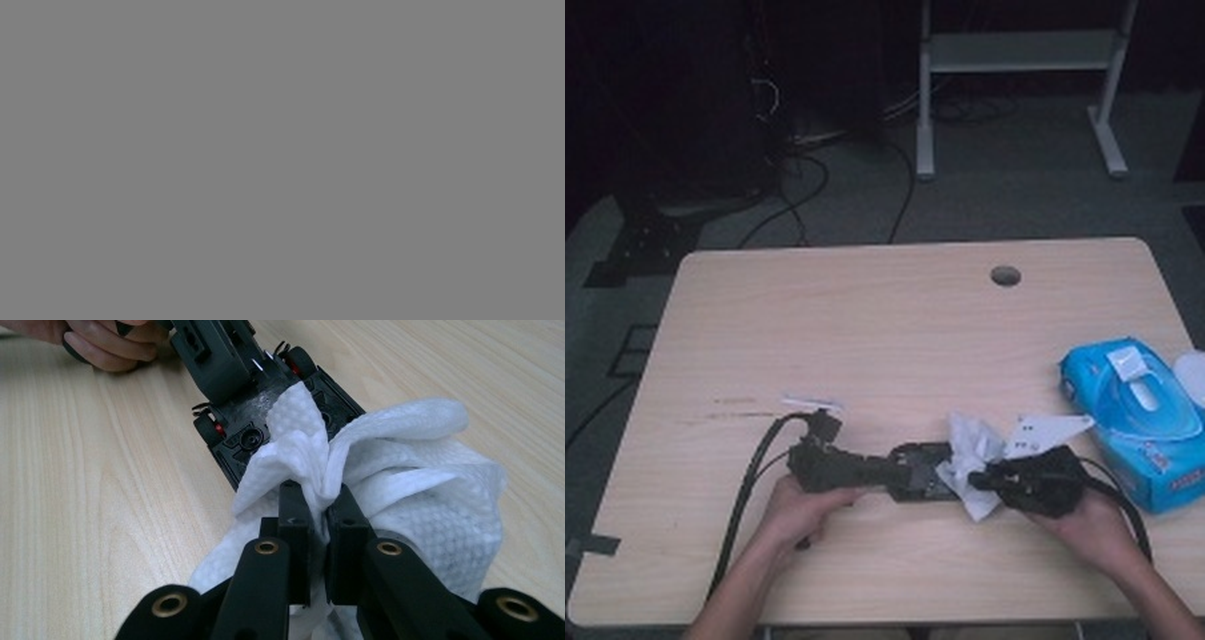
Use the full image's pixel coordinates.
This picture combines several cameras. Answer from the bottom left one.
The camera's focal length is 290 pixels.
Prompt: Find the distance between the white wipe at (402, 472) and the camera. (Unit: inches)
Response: 4.2 inches

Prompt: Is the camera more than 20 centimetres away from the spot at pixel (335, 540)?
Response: no

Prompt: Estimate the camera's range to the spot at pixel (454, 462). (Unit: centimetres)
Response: 11.1 centimetres

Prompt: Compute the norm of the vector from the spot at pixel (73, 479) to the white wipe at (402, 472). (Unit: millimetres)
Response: 172 millimetres

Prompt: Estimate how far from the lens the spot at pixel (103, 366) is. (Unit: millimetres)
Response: 204 millimetres

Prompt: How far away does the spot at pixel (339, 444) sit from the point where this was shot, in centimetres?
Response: 9.7 centimetres

